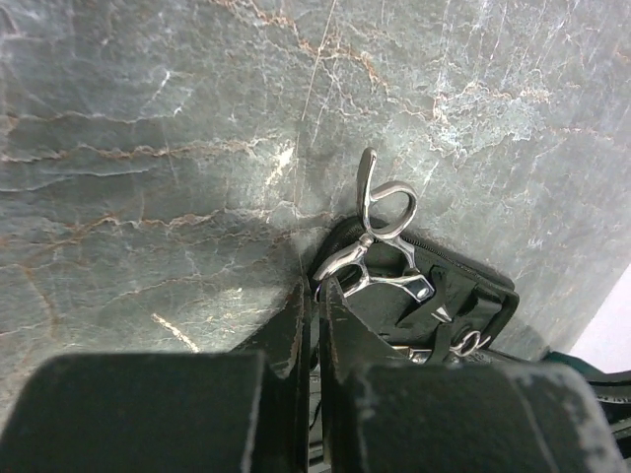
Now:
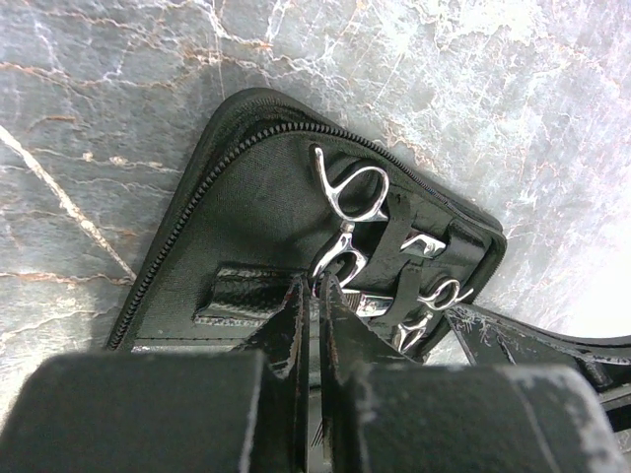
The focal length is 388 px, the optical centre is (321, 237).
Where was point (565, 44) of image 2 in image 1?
[561, 127]
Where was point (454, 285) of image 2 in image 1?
[475, 335]
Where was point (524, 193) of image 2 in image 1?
[531, 241]
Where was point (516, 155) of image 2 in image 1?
[522, 217]
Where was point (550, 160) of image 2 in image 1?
[553, 210]
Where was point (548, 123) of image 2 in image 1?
[550, 185]
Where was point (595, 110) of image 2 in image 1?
[592, 162]
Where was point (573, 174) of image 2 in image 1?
[575, 214]
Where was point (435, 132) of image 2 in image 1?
[454, 224]
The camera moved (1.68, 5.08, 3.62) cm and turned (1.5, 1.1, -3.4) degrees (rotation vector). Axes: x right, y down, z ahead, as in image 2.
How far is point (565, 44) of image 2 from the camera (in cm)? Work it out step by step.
Same point in image 1: (561, 127)
Lens distortion: small
Without the rotation = (561, 127) rotated by (-1.5, -1.1, 3.4) degrees = (555, 153)
Parallax in y = 153 - 44 = 109 px
Pixels from centre = 153 - 237 = -84 px
Depth = (focal length * move down - pixels from centre * move ahead) / parallax = (388 * 5.08 - (-84) * 3.62) / 109 = (1971.04 - (-304.08)) / 109 = 2275.12 / 109 = 20.9 cm
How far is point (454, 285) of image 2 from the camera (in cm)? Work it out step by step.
Same point in image 1: (475, 335)
Lens distortion: small
Without the rotation = (475, 335) rotated by (-1.5, -1.1, 3.4) degrees = (461, 354)
Parallax in y = 354 - 285 = 69 px
Pixels from centre = 354 - 237 = 117 px
Depth = (focal length * move down - pixels from centre * move ahead) / parallax = (388 * 5.08 - 117 * 3.62) / 69 = (1971.04 - 423.54) / 69 = 1547.5 / 69 = 22.4 cm
